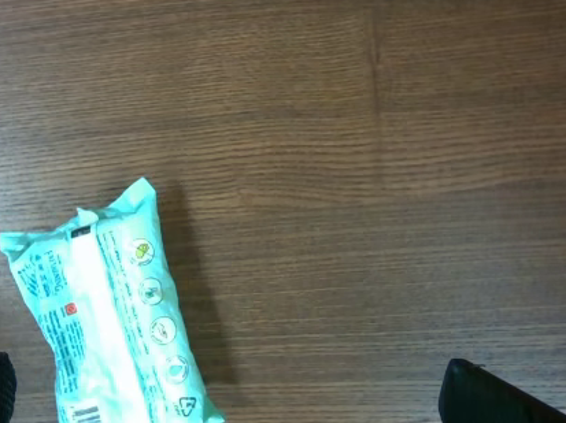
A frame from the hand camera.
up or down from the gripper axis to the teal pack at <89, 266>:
down
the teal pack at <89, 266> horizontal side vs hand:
left
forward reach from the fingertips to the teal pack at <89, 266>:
107 mm
